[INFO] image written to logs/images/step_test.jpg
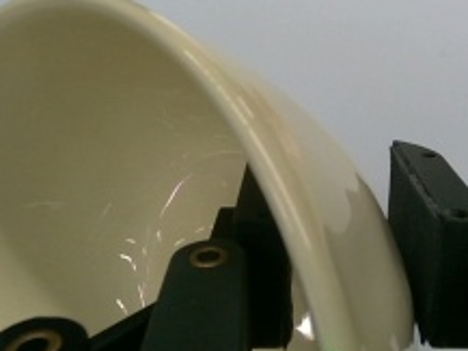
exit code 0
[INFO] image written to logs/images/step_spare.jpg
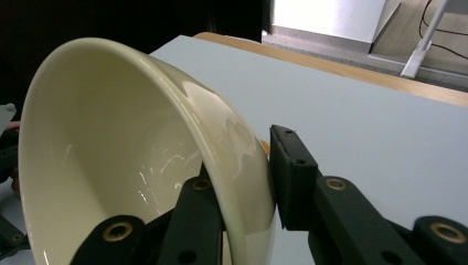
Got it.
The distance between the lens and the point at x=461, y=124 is 11.2 in.
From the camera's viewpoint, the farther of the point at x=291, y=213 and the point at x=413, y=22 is the point at x=413, y=22.
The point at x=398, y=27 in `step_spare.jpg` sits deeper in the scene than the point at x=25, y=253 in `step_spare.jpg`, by 66.4 in.
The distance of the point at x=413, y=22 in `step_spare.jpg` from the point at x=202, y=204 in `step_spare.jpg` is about 100.5 in.
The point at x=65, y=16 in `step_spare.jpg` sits 40.3 in from the camera.
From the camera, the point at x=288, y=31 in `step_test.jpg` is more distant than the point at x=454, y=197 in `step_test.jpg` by 9.6 in.
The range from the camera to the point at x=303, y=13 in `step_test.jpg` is 12.9 in.
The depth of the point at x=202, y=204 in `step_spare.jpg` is 2.6 in.
